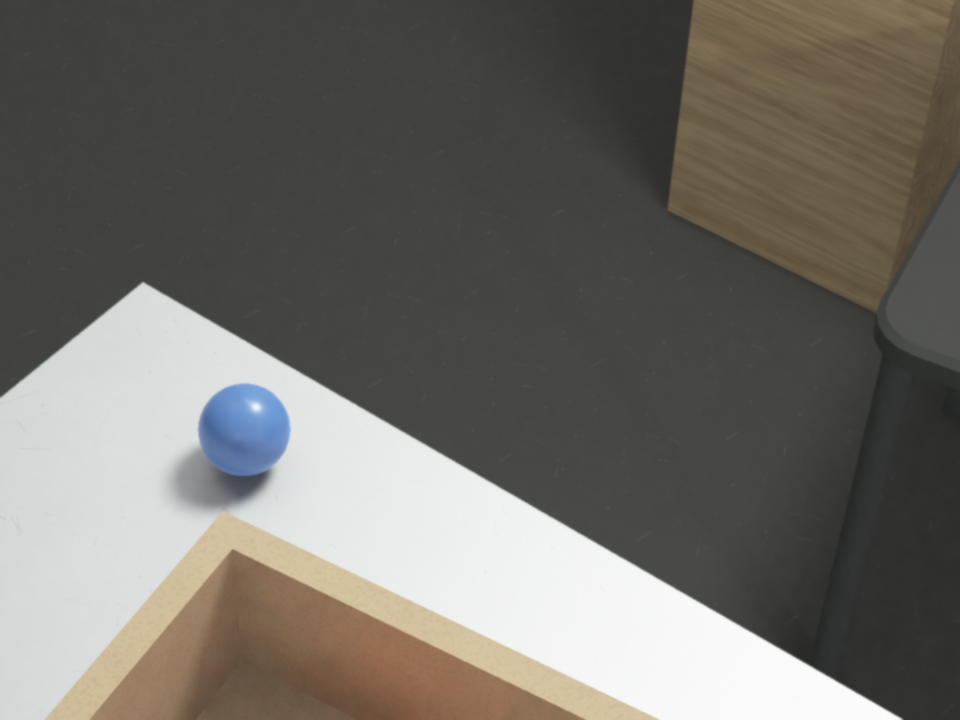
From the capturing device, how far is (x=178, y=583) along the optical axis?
31.42 inches

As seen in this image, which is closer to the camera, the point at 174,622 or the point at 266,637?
the point at 174,622

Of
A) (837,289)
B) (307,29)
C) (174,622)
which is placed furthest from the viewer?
(307,29)

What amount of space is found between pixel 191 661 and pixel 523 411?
139.1cm

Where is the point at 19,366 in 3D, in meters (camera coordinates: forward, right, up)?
(2.220, -0.474, -0.007)

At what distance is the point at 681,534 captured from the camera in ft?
6.864

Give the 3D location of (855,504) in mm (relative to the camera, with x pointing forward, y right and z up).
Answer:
(1783, 311, -120)

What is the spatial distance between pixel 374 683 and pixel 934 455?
4.731ft

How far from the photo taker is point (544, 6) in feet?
8.755

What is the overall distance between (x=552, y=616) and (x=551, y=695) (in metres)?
0.119

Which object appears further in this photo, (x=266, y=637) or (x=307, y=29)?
(x=307, y=29)

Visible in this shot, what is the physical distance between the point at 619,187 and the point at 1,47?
76.6 centimetres

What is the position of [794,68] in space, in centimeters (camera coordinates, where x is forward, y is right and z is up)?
(217.3, 31.7, 29.4)

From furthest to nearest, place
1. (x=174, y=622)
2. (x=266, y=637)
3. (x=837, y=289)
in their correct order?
(x=837, y=289) > (x=266, y=637) > (x=174, y=622)

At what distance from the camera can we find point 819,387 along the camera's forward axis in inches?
87.93

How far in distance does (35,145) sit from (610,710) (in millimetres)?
1821

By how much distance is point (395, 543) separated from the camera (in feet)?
2.986

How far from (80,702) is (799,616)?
1.347 metres

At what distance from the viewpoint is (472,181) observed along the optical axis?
2.439m

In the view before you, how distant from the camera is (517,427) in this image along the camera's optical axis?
2.182 metres

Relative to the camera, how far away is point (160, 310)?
100.2 centimetres

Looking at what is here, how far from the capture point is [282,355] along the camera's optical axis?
2.242 metres
